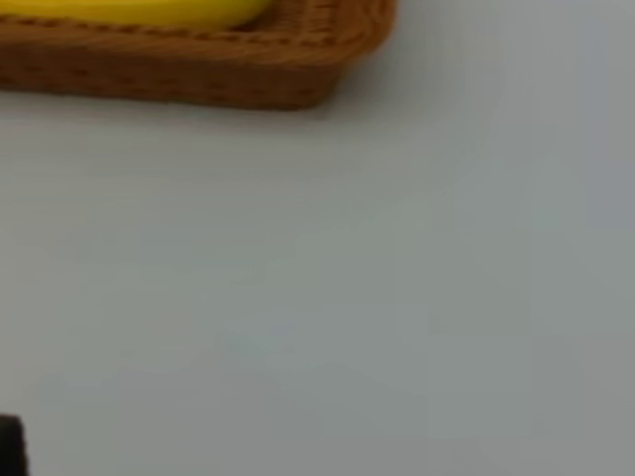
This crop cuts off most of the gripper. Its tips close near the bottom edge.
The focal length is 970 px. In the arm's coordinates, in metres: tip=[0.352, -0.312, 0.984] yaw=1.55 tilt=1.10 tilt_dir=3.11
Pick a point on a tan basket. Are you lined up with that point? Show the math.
Tan basket: at (132, 67)
Going straight down, the gripper lands: below the picture
Offset right in the picture: about -0.098 m
Offset up in the picture: about 0.343 m
Picture right, in the arm's axes = (cos(yaw), sin(yaw)) = (cos(1.55), sin(1.55)) = (0.021, 1.000)
Picture up, in the arm's axes = (-sin(yaw), cos(yaw)) = (-1.000, 0.021)
Move = offset right * picture right + offset up * picture up = -0.098 * (0.021, 1.000) + 0.343 * (-1.000, 0.021) = (-0.345, -0.091) m
Goal = tip + move = (0.352, -0.312) + (-0.345, -0.091) = (0.007, -0.403) m
Distance to move = sqrt((-0.345)^2 + (-0.091)^2) = 0.357 m
Lined up (within 0.02 m)? 0.357 >= 0.02, so no
